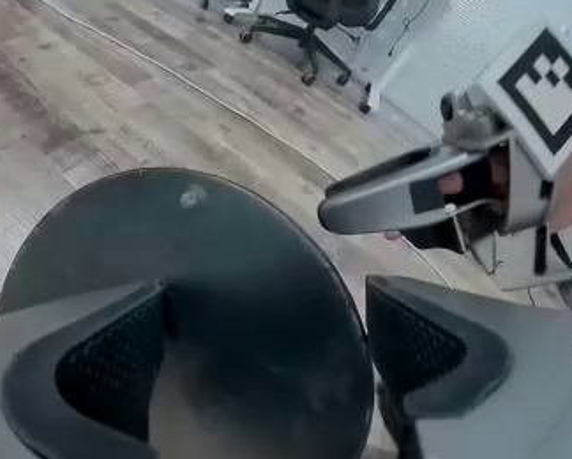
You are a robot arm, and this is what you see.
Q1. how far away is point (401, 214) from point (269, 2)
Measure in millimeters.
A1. 1758 millimeters.

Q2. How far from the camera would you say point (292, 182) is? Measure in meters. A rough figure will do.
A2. 0.67 meters.

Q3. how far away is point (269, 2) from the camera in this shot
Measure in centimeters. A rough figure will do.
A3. 125 centimeters.

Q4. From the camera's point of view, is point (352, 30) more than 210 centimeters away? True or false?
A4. False.

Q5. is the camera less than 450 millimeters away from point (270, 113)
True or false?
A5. False.

